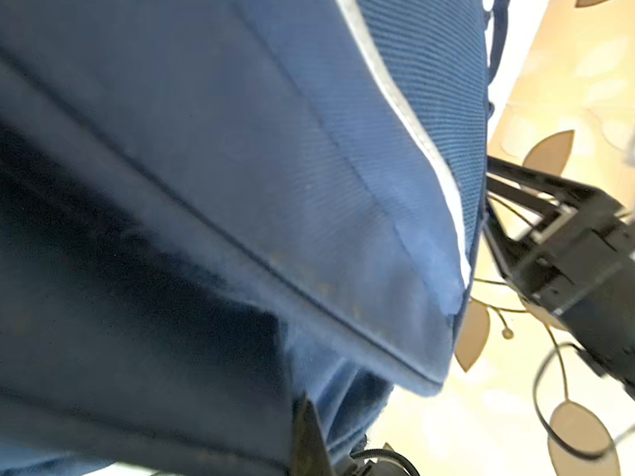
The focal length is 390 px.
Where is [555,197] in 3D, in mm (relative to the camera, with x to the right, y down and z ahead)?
(152, -26, 266)

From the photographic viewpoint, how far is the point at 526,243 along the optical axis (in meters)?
0.265

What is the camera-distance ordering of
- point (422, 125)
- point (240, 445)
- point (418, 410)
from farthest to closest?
point (418, 410) > point (422, 125) > point (240, 445)

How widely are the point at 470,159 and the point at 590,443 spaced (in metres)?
0.649

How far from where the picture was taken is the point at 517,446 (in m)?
0.654

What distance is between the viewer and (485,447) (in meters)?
0.675

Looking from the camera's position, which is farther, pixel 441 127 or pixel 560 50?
pixel 560 50

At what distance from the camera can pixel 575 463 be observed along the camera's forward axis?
61.6cm

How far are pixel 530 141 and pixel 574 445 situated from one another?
16.91 inches

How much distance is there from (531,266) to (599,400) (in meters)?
0.481

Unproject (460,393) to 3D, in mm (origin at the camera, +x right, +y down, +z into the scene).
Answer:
(235, 239, 700)

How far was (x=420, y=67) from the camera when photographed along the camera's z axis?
93 millimetres

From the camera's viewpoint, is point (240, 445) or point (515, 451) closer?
point (240, 445)

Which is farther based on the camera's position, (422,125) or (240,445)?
(422,125)

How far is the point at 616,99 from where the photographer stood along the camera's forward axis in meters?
0.618

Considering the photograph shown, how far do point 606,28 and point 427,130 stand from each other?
0.730 metres

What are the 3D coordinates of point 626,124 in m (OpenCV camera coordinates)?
(0.454, -0.161, 0.609)

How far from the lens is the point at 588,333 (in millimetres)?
256

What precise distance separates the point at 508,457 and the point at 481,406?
2.77 inches

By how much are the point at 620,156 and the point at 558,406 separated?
14.11 inches

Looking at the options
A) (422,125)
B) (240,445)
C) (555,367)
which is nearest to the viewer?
(240,445)

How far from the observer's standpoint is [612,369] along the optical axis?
0.256 m

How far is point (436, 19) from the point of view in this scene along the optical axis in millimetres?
93
